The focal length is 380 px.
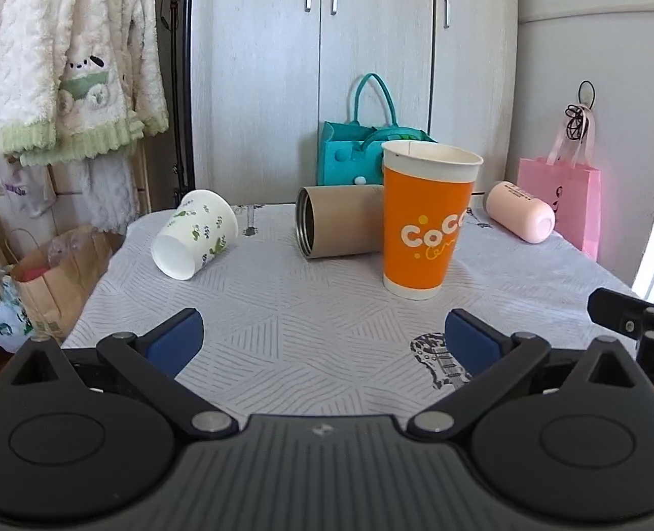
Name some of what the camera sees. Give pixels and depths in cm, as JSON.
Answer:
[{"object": "pink bottle", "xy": [520, 211], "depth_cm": 45.7}, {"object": "brown paper bag", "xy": [57, 281], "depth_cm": 76.5}, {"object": "orange paper cup", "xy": [424, 220], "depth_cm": 30.0}, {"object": "brown tumbler", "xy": [338, 227], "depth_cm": 37.0}, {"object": "grey patterned cloth", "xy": [315, 316], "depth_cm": 31.5}, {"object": "white leaf-print cup", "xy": [193, 234], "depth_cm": 33.5}]

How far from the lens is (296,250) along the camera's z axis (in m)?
0.416

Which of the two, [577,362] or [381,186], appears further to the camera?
[381,186]

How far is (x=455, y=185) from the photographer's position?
0.925ft

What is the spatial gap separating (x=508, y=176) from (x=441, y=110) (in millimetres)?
369

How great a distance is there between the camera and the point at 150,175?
1.062 meters

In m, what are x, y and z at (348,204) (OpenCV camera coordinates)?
(0.022, -0.061, 0.373)

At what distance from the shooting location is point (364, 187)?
396mm

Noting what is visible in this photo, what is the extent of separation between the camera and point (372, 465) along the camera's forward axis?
53 millimetres

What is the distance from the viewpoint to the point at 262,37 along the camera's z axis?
0.830 metres

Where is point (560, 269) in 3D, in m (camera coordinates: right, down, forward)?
(0.286, 0.012, 0.400)

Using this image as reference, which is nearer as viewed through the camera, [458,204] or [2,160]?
[458,204]

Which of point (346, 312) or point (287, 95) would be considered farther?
point (287, 95)

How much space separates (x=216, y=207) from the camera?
368 mm

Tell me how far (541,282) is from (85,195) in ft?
3.299

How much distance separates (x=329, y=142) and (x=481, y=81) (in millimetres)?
618

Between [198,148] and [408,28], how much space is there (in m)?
0.679

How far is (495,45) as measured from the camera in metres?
0.985
